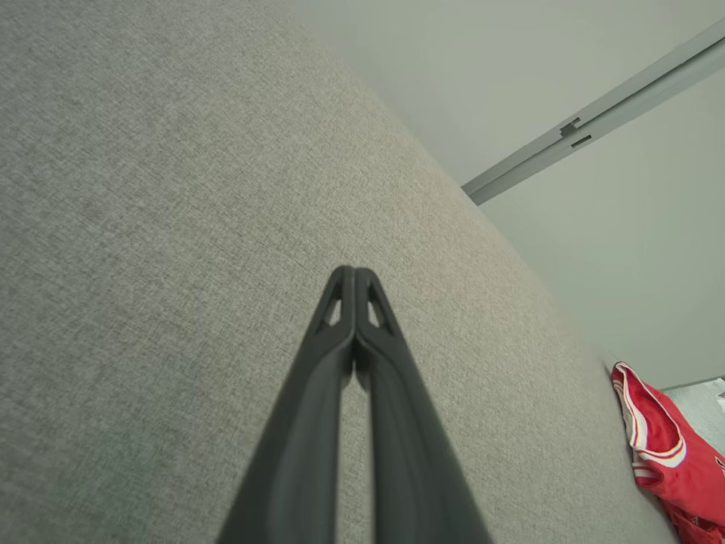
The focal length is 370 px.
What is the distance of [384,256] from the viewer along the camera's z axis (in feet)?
0.81

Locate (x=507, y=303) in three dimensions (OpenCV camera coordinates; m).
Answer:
(0.136, 0.029, 0.361)

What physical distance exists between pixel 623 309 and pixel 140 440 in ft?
3.46

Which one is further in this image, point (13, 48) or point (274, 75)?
point (274, 75)

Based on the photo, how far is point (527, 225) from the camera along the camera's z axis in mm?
806

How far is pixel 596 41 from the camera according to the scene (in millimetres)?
545

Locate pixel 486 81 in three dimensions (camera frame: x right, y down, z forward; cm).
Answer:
(20.2, -31.1, 60.6)

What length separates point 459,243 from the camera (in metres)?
0.34

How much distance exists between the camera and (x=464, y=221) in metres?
0.38

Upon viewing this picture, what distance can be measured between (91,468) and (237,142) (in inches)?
6.14

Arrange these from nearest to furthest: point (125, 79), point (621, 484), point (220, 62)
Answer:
point (125, 79)
point (220, 62)
point (621, 484)

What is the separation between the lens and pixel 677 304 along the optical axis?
877mm

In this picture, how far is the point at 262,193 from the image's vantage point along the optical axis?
0.19m

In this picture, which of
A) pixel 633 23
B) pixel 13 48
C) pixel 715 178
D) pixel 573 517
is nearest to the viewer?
pixel 13 48

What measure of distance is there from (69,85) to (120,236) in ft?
0.23

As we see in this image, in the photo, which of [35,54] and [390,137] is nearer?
[35,54]

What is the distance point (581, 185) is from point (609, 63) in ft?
0.74

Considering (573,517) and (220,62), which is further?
(573,517)

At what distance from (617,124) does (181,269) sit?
2.397 feet

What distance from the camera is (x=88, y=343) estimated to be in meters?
0.12

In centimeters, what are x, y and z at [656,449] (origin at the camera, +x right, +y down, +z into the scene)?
(33.3, 20.1, 43.3)

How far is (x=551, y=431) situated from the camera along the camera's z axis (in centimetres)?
31.7

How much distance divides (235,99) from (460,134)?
0.56 m
